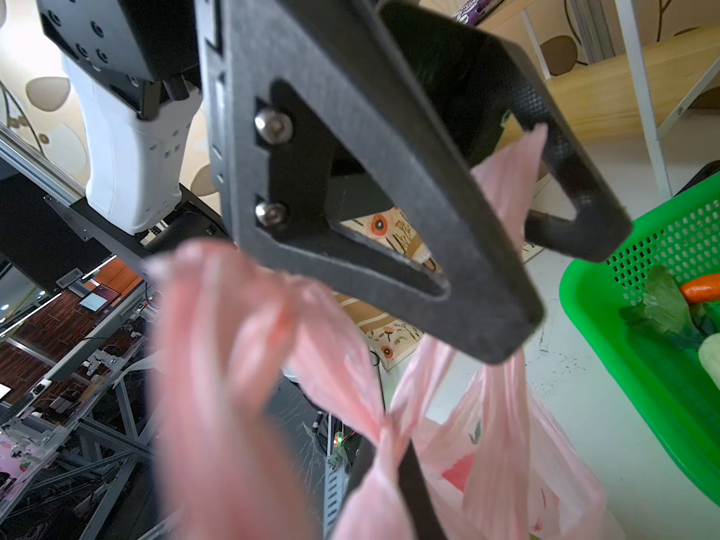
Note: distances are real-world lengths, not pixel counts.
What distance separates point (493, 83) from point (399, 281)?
3.29 inches

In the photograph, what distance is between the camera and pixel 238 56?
0.205 feet

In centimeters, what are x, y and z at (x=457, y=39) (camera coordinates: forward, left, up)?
(9.7, -3.3, 7.3)

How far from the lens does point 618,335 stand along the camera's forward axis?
33.0cm

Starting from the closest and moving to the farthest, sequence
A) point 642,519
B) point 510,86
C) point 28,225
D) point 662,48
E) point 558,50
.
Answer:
point 510,86 < point 642,519 < point 662,48 < point 558,50 < point 28,225

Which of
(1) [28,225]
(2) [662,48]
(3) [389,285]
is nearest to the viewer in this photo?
(3) [389,285]

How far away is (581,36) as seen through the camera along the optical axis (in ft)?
1.913

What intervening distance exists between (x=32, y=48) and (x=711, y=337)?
104.6cm

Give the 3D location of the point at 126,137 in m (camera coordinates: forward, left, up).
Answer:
(0.222, 0.160, 0.086)

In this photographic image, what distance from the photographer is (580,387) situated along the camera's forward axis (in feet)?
1.099

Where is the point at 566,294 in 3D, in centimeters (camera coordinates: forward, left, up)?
(31.5, -22.9, -2.5)

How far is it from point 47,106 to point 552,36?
1.006 meters

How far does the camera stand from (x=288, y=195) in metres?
0.081

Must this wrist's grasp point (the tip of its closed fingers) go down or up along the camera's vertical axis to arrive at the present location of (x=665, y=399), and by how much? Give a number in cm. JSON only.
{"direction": "down", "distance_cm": 6.8}

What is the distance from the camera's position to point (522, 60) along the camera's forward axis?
0.097m

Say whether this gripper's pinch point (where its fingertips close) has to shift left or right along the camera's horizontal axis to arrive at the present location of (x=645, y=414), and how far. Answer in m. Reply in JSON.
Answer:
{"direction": "right", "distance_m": 0.205}

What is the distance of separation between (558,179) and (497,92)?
3.6 centimetres

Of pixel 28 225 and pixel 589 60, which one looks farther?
pixel 28 225

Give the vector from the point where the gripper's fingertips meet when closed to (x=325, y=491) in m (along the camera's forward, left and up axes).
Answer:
(0.399, 0.060, -0.280)

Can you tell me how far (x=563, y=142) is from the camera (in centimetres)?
8.8

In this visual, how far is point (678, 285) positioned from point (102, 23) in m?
0.522

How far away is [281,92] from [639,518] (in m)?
0.391

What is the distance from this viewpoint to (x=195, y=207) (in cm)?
37.8

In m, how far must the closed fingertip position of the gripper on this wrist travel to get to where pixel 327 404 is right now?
0.020

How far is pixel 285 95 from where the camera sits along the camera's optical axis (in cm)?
6.4
